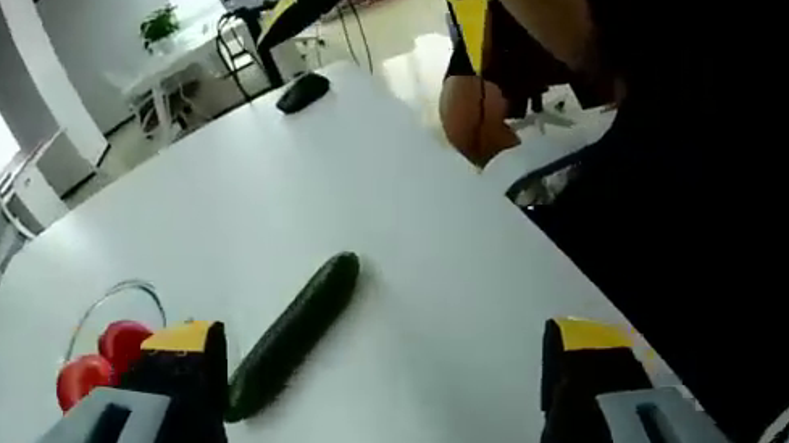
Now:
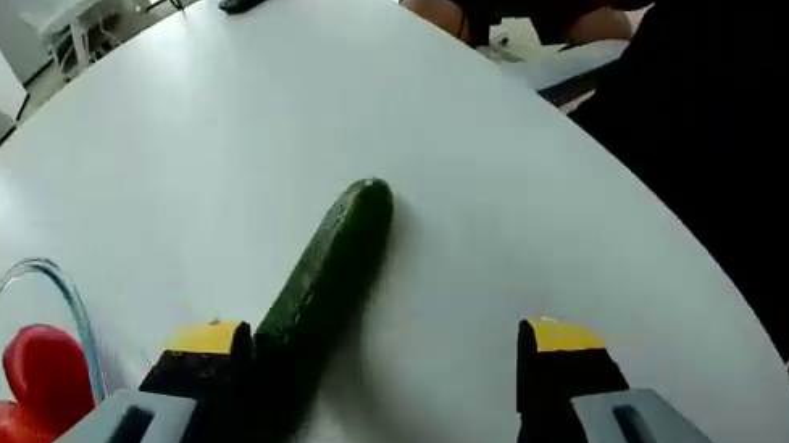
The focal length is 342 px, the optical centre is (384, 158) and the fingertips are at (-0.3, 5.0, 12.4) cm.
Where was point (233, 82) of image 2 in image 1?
[282, 172]
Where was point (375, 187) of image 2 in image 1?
[348, 258]
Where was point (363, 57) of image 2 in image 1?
[375, 157]
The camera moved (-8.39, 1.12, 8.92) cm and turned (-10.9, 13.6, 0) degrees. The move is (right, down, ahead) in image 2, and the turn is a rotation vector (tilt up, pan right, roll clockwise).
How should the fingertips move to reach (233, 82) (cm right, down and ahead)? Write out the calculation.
Match in image 1: (282, 172)
Lens distortion: too large to triangulate
Estimated depth ≈ 27.7 cm
Right of the camera ≈ -13.4 cm
Down from the camera ≈ -6.7 cm
From the fingertips = (right, down, depth) - fingertips = (-13.4, -6.7, 27.7) - (-0.3, 5.0, 12.4) = (-13.1, -11.7, 15.3) cm
Between the fingers? no
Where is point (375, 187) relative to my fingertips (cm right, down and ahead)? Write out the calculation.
Match in image 1: (348, 258)
Lens distortion: small
With the camera's turn undone = (348, 258) rotated by (10.9, -13.6, 0) degrees = (265, 194)
Disparity in x = 265 - 375 = -110 px
Pixels from centre = 265 - 384 = -119 px
Depth = (focal length · move right - pixels from centre · move ahead) / disparity = (342 · (-8.39) - (-119) · 8.92) / (-110) = (-2869.38 - (-1061.48)) / (-110) = -1807.9 / (-110) = 16.4 cm
Right of the camera = (x - centre x) · depth / focal length = (375 - 384) · 16.4 / 342 = -0.4 cm
Down from the camera = (y - centre y) · depth / focal length = (187 - 158) · 16.4 / 342 = 1.4 cm
From the fingertips = (right, down, depth) - fingertips = (-0.4, 1.4, 16.4) - (-0.3, 5.0, 12.4) = (-0.1, -3.6, 4.0) cm
Between the fingers? no
